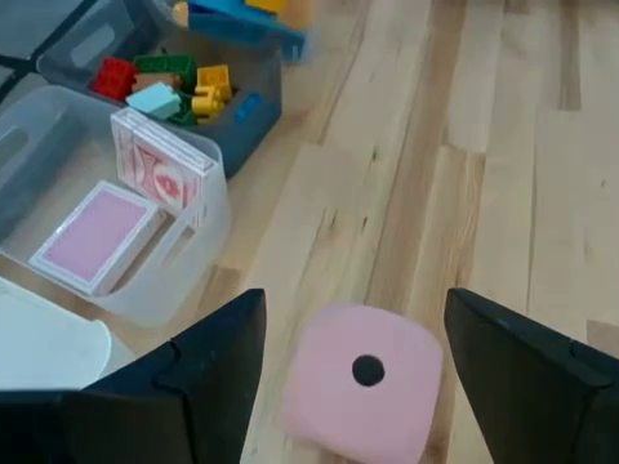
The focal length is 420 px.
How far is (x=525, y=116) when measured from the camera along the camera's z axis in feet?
1.363

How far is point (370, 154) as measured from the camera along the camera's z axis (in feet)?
1.325

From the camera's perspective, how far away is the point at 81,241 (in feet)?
1.147

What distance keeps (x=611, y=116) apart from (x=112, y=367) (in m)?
0.489

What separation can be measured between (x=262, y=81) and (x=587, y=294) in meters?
0.323

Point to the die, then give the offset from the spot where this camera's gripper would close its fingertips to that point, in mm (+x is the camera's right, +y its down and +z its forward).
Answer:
(359, 386), offset (12, 60, 107)

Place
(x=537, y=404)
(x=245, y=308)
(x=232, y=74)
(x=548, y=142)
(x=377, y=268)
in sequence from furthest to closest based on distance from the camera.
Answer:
(x=232, y=74) → (x=548, y=142) → (x=377, y=268) → (x=245, y=308) → (x=537, y=404)

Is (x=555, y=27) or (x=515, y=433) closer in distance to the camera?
(x=515, y=433)

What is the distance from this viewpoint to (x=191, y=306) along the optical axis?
0.335 m

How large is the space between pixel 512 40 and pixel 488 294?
0.330 metres

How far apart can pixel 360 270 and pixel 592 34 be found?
415 mm

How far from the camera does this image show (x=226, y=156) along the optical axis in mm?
371

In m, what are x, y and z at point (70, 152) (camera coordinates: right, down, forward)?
(-0.227, -0.075, 0.403)

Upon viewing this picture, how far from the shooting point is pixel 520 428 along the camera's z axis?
73mm

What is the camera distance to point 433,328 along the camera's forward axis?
1.018ft

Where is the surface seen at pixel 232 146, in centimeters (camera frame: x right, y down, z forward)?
(-6.8, -7.6, 37.4)

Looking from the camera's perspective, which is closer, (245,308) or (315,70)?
(245,308)

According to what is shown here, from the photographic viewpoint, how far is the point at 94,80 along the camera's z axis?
432 millimetres
